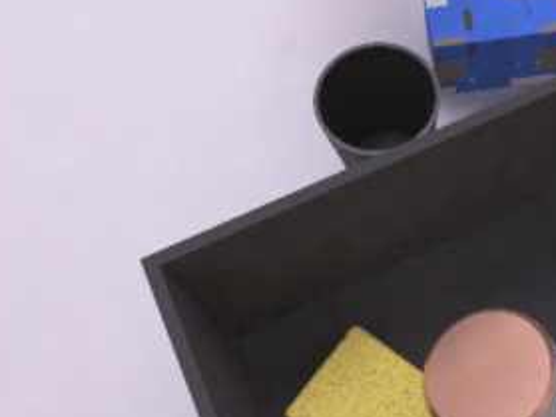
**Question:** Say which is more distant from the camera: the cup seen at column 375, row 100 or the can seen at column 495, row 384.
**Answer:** cup

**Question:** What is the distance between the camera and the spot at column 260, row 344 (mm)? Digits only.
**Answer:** 709

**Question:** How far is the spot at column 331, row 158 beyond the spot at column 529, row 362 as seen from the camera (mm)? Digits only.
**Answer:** 174

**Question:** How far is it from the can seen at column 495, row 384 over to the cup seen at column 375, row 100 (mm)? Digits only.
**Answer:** 230

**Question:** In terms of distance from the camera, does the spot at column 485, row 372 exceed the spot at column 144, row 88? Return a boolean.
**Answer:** False

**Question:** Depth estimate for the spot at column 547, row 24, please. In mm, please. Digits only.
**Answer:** 682

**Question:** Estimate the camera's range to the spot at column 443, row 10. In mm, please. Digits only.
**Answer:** 700

